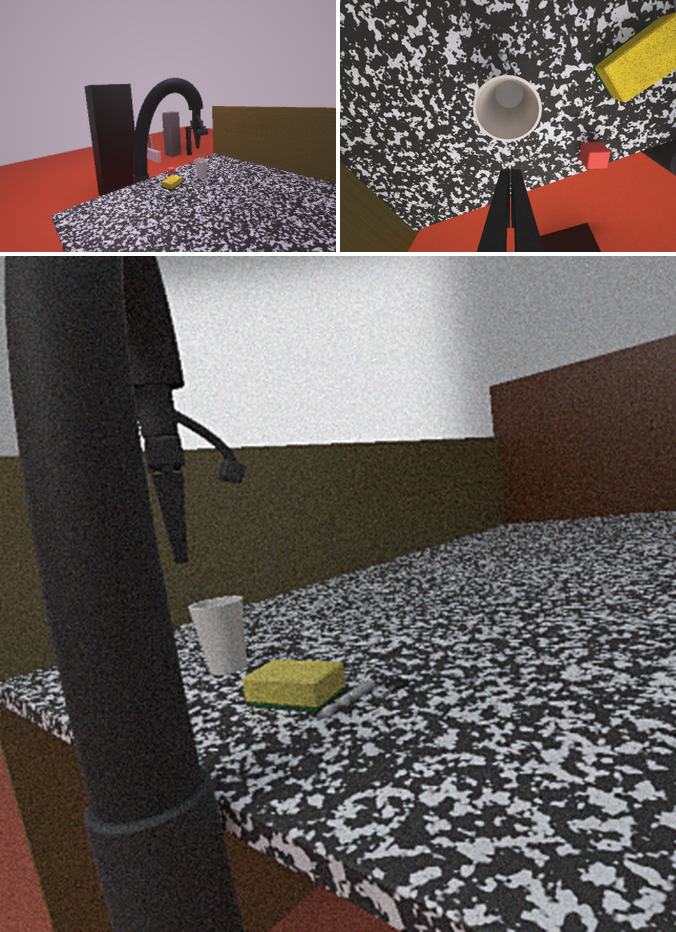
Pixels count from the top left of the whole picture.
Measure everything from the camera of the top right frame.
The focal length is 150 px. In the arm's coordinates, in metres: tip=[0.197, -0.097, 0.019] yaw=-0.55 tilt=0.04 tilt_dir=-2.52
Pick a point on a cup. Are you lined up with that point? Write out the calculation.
Cup: pixel (507, 108)
Where the gripper would land: (511, 139)
Error right in the picture ≈ -0.007 m
Error up in the picture ≈ 0.012 m
Picture right, in the arm's axes = (cos(yaw), sin(yaw)) = (cos(-0.55), sin(-0.55)) = (0.853, -0.523)
Picture up, in the arm's axes = (-sin(yaw), cos(yaw)) = (0.523, 0.853)
Move = error right × picture right + error up × picture up = -0.007 × (0.853, -0.523) + 0.012 × (0.523, 0.853) = (0.000, 0.014) m
Target = tip + move = (0.197, -0.097) + (0.000, 0.014) = (0.197, -0.083) m
Distance to move = √(0.000² + 0.014²) = 0.014 m
Lined up (within 0.02 m)? 0.014 < 0.02, so yes
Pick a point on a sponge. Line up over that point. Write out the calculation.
Sponge: pixel (640, 60)
Where the gripper would land: (511, 139)
Error right in the picture ≈ 0.163 m
Error up in the picture ≈ 0.082 m
Picture right, in the arm's axes = (cos(yaw), sin(yaw)) = (cos(-0.55), sin(-0.55)) = (0.853, -0.523)
Picture up, in the arm's axes = (-sin(yaw), cos(yaw)) = (0.523, 0.853)
Move = error right × picture right + error up × picture up = 0.163 × (0.853, -0.523) + 0.082 × (0.523, 0.853) = (0.182, -0.015) m
Target = tip + move = (0.197, -0.097) + (0.182, -0.015) = (0.379, -0.112) m
Distance to move = √(0.182² + (-0.015)²) = 0.183 m
Lined up before moving (within 0.02 m)? 0.183 ≥ 0.02, so no
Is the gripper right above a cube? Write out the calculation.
Cube: pixel (594, 155)
Where the gripper would land: (511, 139)
Error right in the picture ≈ 0.135 m
Error up in the picture ≈ -0.060 m
Picture right, in the arm's axes = (cos(yaw), sin(yaw)) = (cos(-0.55), sin(-0.55)) = (0.853, -0.523)
Picture up, in the arm's axes = (-sin(yaw), cos(yaw)) = (0.523, 0.853)
Move = error right × picture right + error up × picture up = 0.135 × (0.853, -0.523) + (-0.060) × (0.523, 0.853) = (0.084, -0.122) m
Target = tip + move = (0.197, -0.097) + (0.084, -0.122) = (0.281, -0.219) m
Distance to move = √(0.084² + (-0.122)²) = 0.148 m
Lined up (within 0.02 m)? 0.148 ≥ 0.02, so no
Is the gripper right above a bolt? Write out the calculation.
Bolt: pixel (578, 117)
Where the gripper would land: (511, 139)
Error right in the picture ≈ 0.111 m
Error up in the picture ≈ -0.006 m (measured parallel to the ground, though from here the point appears above the landing spot)
Picture right, in the arm's axes = (cos(yaw), sin(yaw)) = (cos(-0.55), sin(-0.55)) = (0.853, -0.523)
Picture up, in the arm's axes = (-sin(yaw), cos(yaw)) = (0.523, 0.853)
Move = error right × picture right + error up × picture up = 0.111 × (0.853, -0.523) + (-0.006) × (0.523, 0.853) = (0.092, -0.063) m
Target = tip + move = (0.197, -0.097) + (0.092, -0.063) = (0.289, -0.160) m
Distance to move = √(0.092² + (-0.063)²) = 0.112 m
Lined up (within 0.02 m)? 0.112 ≥ 0.02, so no
